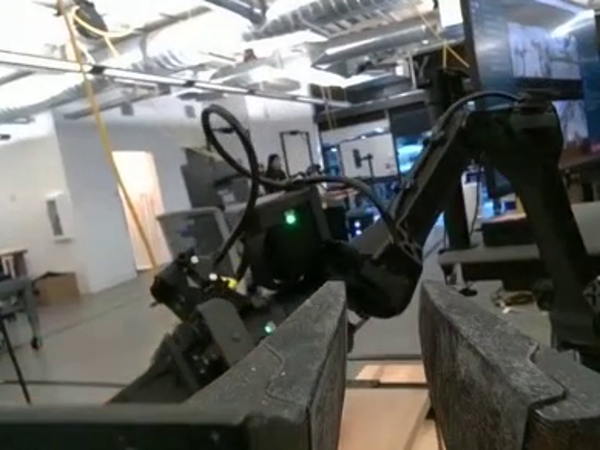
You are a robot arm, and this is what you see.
### How far away from the viewer does pixel x=298, y=290 sit? (Unit: cm) Leave out the unit.
40.2

### How far away from the viewer does pixel x=3, y=188 sit? (Unit: cm) Leave out the unit.
560.5

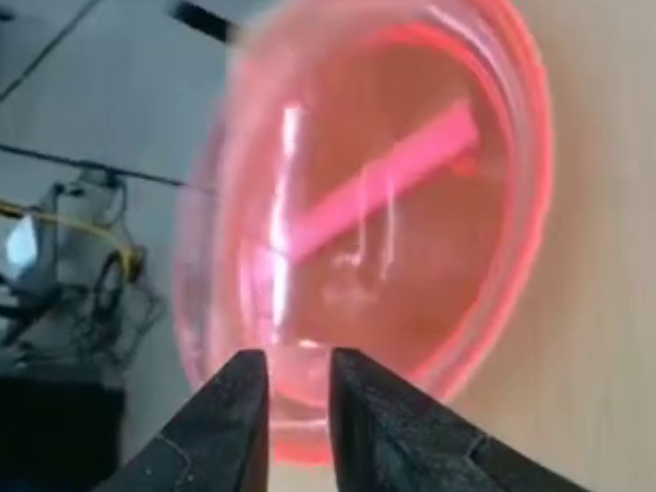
### How far away from the viewer does pixel x=563, y=179 sit? (Unit: cm) Leave out the unit.
17.0

### How far away from the viewer does pixel x=629, y=456 sit? (Unit: cm) Leave out the unit.
14.5

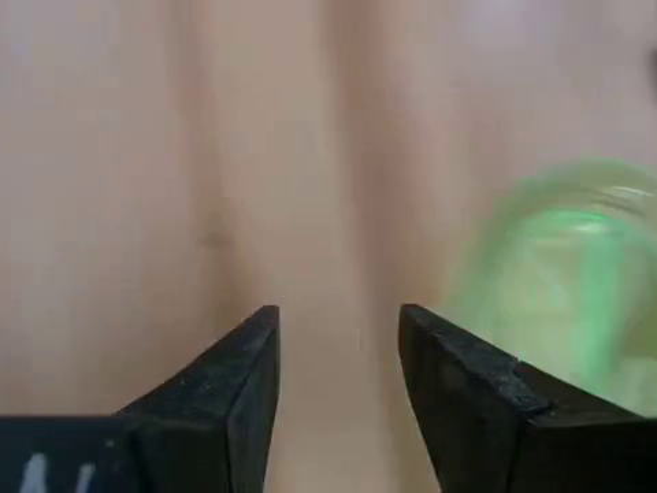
### How far away from the viewer does pixel x=329, y=110 sit? (Unit: cm) Leave out the unit.
14.3

### How far away from the viewer does pixel x=145, y=107 sit? (Unit: cm) Leave out the unit.
12.1

